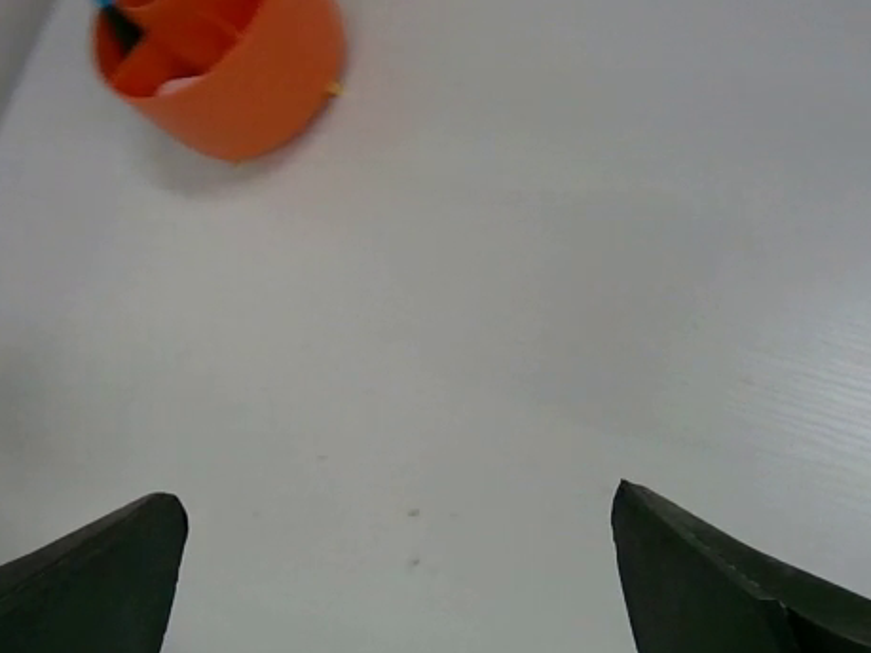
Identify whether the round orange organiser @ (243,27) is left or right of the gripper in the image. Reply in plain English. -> My answer: left.
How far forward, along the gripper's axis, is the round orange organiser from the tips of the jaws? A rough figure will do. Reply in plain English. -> The round orange organiser is 397mm ahead.
